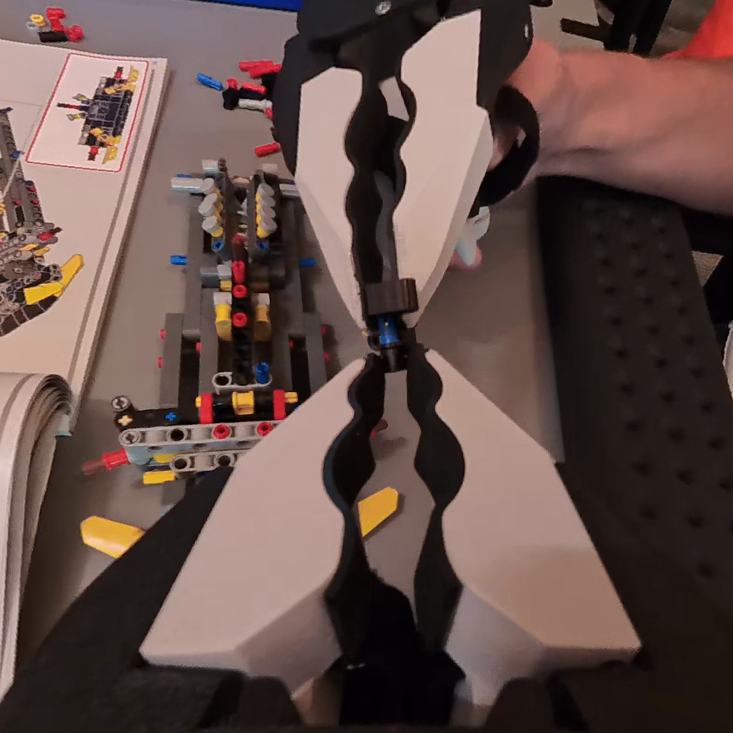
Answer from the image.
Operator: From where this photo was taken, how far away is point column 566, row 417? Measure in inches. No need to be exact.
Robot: About 9 in from the camera.
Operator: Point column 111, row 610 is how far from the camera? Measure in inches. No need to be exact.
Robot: 3 in, roughly.
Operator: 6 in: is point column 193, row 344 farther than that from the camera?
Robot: yep
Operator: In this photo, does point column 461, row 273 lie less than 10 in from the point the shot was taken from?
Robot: nope
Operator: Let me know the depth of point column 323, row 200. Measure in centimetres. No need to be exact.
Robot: 16 cm.
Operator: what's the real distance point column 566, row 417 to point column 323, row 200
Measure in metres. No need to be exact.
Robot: Roughly 0.16 m in a straight line.
